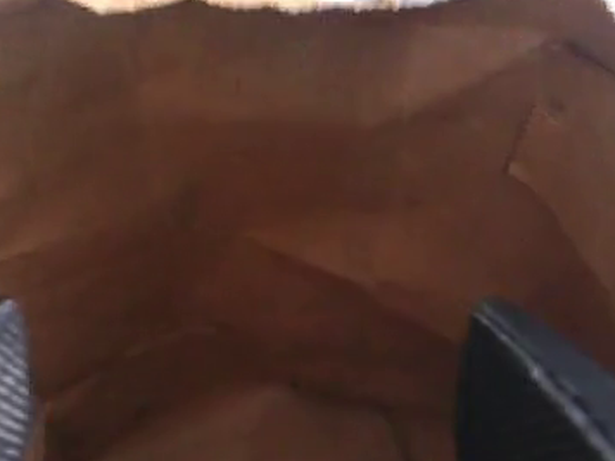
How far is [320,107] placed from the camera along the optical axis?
219 millimetres

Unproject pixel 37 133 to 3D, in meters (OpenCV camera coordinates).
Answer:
(-0.077, -0.027, 0.235)

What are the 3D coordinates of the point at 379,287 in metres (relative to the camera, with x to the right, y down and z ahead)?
(0.023, 0.019, 0.287)

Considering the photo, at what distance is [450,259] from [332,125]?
64mm

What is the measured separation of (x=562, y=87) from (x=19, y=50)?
13.1 cm

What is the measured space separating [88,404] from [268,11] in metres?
0.219

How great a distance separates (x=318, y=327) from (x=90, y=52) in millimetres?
151

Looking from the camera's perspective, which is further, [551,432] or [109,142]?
[109,142]

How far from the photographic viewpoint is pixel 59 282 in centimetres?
28.6

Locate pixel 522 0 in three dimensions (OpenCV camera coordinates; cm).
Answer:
(4.4, -4.7, 17.8)

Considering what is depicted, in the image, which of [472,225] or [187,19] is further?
[472,225]

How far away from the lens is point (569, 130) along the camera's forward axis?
0.653 feet

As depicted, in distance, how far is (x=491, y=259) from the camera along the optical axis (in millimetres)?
253

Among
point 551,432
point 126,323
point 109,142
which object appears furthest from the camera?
point 126,323

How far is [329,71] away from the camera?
20.6 cm

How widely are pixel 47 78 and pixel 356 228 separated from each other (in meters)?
0.105

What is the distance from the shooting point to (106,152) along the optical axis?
0.808ft

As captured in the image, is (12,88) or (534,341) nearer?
(534,341)

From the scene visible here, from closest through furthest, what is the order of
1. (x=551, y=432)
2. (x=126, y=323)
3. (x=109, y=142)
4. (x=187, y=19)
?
(x=551, y=432) < (x=187, y=19) < (x=109, y=142) < (x=126, y=323)

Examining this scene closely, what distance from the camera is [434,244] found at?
26.1 centimetres

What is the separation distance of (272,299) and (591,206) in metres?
0.136

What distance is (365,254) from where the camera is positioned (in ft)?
0.902

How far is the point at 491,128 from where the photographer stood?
21.4 centimetres
